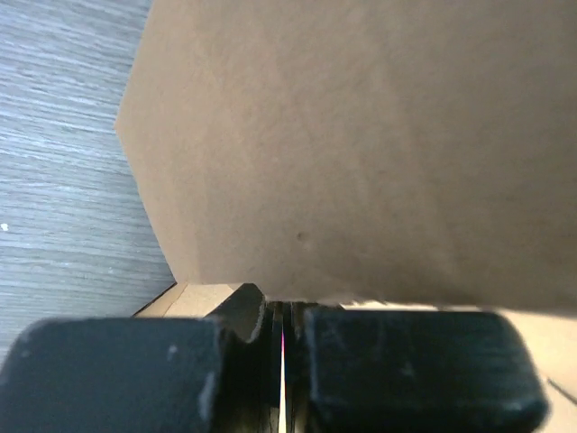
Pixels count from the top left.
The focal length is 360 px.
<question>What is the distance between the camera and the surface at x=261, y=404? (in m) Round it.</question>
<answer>0.06 m.</answer>
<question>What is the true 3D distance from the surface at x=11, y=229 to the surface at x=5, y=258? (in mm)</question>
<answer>14 mm.</answer>
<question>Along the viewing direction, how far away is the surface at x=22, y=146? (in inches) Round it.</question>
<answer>6 in.</answer>
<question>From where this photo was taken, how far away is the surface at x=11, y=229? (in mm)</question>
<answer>161 mm.</answer>
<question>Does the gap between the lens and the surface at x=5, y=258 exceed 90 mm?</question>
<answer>Yes.</answer>
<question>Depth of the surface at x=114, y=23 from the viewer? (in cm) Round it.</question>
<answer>15 cm.</answer>
